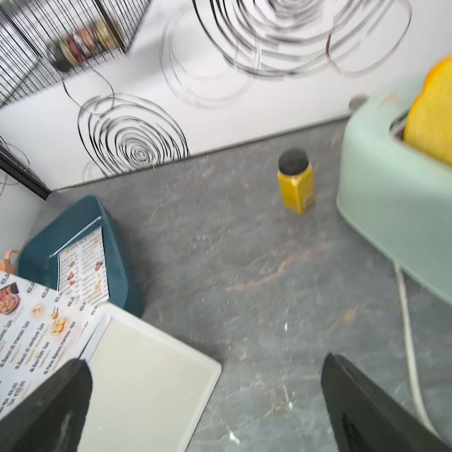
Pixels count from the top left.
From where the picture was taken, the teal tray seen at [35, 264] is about 0.639m away.
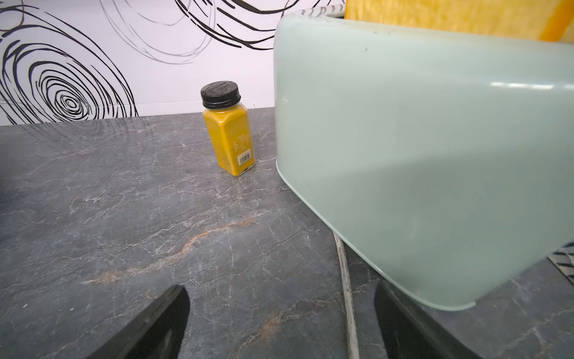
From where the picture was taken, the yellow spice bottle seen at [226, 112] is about 0.228m away.
